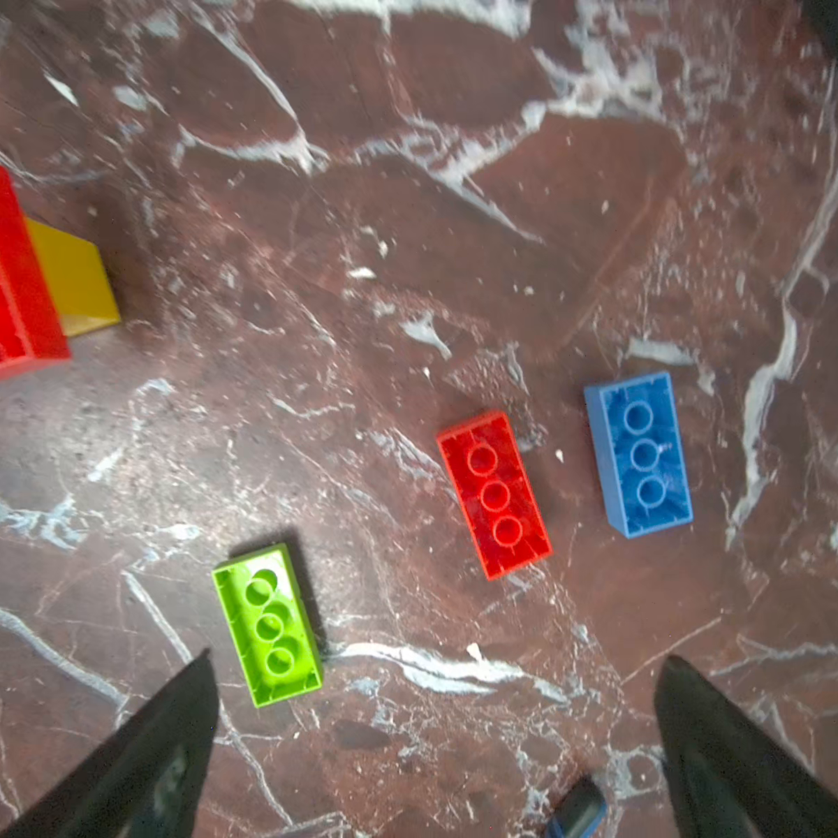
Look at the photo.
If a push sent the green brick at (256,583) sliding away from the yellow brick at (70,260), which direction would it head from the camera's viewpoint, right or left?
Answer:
Right.
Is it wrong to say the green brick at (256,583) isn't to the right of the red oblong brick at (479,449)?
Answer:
No.
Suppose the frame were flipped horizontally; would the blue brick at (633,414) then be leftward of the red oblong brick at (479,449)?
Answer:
Yes.
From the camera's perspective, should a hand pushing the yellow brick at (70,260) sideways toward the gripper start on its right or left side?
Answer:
Left.
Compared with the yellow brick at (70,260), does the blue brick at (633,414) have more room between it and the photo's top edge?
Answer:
Yes.
